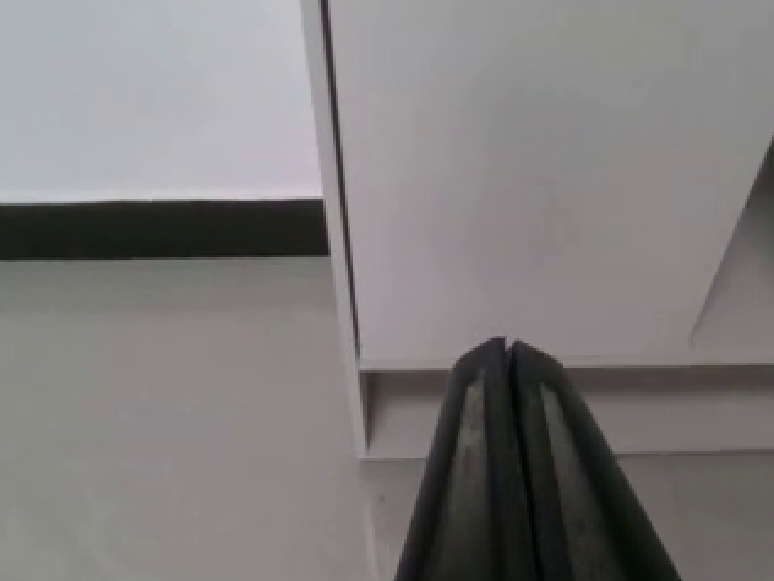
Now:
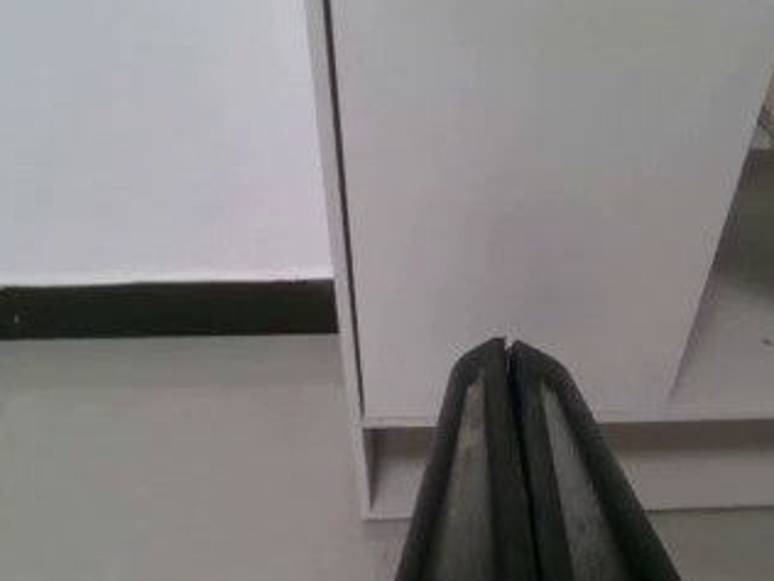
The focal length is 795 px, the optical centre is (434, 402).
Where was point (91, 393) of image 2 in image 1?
[70, 322]
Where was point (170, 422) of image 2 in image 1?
[154, 355]
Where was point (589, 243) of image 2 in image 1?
[613, 179]
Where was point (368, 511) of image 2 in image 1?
[364, 452]
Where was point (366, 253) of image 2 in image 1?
[363, 189]
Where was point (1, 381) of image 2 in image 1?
out of view
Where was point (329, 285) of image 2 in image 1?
[320, 209]
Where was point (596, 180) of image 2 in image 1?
[625, 108]
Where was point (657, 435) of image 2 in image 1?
[669, 373]
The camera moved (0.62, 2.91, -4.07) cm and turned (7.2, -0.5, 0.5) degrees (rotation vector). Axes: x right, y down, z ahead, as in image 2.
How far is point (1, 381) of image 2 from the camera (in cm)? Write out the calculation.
Same point in image 1: out of view, so can't triangulate
Estimated depth ≈ 77.8 cm
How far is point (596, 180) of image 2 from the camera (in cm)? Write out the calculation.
Same point in image 1: (625, 108)
Lens distortion: small
Corrected for the turn = (625, 108) rotated by (-7.2, 0.5, -0.5) degrees = (623, 215)
Parallax in y = 215 - 180 = 35 px
Pixels from centre = 215 - 402 = -187 px
Depth = (focal length × move down - pixels from centre × move ahead) / parallax = (795 × 2.91 - (-187) × (-4.07)) / 35 = (2313.45 - 761.09) / 35 = 1552.36 / 35 = 44.4 cm
